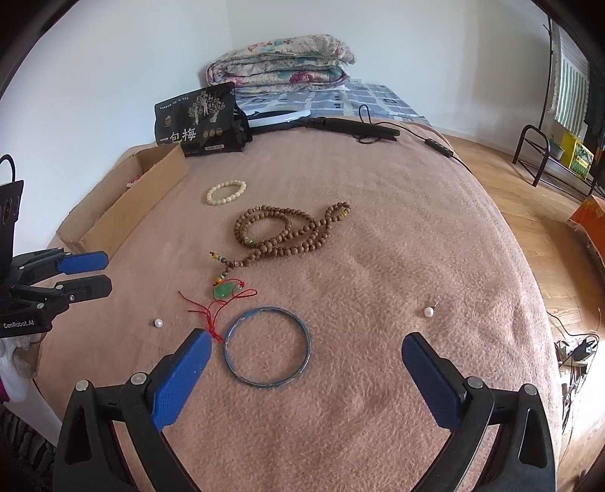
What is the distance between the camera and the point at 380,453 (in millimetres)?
115

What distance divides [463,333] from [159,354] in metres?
0.272

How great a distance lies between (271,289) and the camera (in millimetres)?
210

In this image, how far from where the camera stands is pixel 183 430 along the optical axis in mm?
130

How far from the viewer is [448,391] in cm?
6.1

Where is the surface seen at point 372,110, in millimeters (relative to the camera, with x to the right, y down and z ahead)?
(224, -498, 620)

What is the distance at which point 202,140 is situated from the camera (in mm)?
413

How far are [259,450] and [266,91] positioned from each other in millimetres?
1300

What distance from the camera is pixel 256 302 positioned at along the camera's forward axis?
0.201 m

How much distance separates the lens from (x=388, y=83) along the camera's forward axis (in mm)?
1152

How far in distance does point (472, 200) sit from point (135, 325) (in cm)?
47.0

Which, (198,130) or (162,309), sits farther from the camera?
(198,130)

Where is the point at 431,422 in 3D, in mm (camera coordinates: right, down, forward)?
(94, 118, 123)

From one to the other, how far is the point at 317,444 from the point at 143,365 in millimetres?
166

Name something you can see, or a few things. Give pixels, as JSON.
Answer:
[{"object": "blue bangle", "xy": [267, 347]}]

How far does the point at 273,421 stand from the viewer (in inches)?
5.41

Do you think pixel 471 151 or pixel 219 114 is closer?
pixel 219 114

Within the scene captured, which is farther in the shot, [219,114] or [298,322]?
[219,114]
